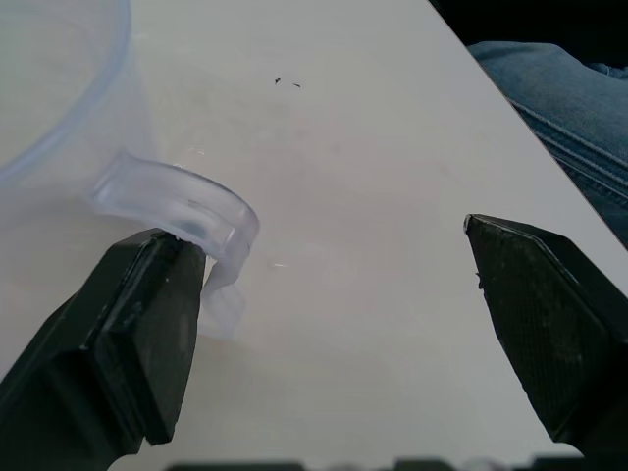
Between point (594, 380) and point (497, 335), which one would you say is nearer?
point (594, 380)

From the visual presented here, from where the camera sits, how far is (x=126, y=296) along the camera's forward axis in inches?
2.42

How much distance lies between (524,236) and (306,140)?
12.7 cm

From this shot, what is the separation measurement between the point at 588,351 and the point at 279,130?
0.510 feet

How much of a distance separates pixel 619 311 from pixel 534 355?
0.057 ft

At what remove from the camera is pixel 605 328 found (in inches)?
2.24

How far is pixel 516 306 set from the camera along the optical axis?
7.7 centimetres

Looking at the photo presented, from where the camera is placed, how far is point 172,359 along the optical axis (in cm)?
7.1

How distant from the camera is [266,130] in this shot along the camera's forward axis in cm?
18.5

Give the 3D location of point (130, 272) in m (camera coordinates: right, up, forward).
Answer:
(-0.031, -0.007, 0.065)

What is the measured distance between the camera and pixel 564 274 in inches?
2.57

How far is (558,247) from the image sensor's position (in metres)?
0.071

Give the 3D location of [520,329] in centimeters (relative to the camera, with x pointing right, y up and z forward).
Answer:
(4.1, -1.9, 7.6)

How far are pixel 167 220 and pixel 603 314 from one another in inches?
3.15

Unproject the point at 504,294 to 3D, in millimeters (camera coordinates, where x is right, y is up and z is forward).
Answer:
(41, -13, 81)

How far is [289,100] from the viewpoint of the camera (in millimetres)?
200

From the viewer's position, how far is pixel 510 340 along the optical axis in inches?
3.12

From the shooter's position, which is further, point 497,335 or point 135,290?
point 497,335

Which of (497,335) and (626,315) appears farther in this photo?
(497,335)

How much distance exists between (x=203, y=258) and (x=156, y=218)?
0.013m
